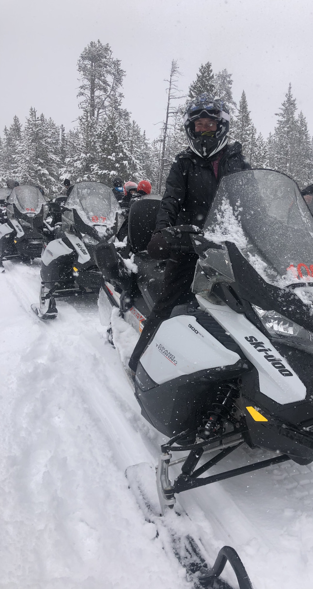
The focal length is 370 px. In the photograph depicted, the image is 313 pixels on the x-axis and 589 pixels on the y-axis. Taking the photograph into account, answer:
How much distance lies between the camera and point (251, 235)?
1.81m

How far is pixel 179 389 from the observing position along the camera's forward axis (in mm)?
1894

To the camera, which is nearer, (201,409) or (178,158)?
(201,409)

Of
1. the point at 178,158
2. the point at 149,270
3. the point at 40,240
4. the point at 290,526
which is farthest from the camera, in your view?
the point at 40,240

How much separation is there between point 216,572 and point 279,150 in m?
31.0

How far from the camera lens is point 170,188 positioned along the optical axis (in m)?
2.40

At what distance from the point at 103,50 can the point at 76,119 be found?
6.51 meters

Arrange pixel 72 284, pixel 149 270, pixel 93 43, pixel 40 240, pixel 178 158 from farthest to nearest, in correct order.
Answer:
1. pixel 93 43
2. pixel 40 240
3. pixel 72 284
4. pixel 149 270
5. pixel 178 158

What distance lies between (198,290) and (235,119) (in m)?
24.5

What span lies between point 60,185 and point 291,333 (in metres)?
27.0

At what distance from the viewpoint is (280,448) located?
62.2 inches

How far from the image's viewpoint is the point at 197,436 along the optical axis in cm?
187

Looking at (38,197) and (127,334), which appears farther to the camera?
(38,197)

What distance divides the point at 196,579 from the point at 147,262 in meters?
2.39

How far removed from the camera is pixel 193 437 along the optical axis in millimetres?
1971

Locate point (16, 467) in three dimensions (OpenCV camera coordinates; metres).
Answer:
(-0.81, 0.99, 2.15)

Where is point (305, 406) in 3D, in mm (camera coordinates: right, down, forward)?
(587, 442, 1471)

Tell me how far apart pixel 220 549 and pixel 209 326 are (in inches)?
39.4

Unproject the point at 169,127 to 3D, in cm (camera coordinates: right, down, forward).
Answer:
(80, -1040, 2330)

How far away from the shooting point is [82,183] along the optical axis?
19.0ft

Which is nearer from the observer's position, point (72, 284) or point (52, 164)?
point (72, 284)

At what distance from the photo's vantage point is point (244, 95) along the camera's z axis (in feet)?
79.9

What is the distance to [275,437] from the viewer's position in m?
1.57
